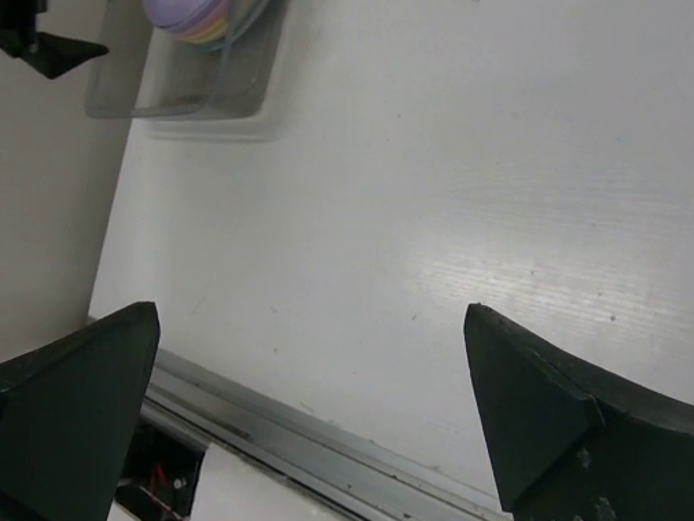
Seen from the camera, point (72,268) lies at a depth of 81 cm.
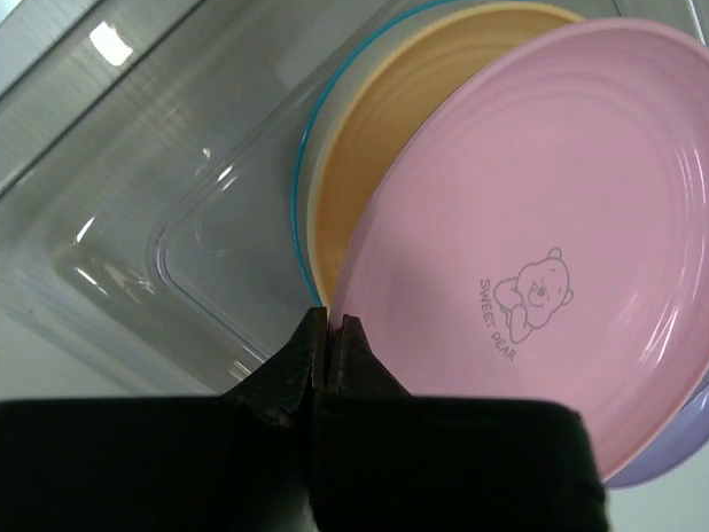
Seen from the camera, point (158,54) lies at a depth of 20 cm.
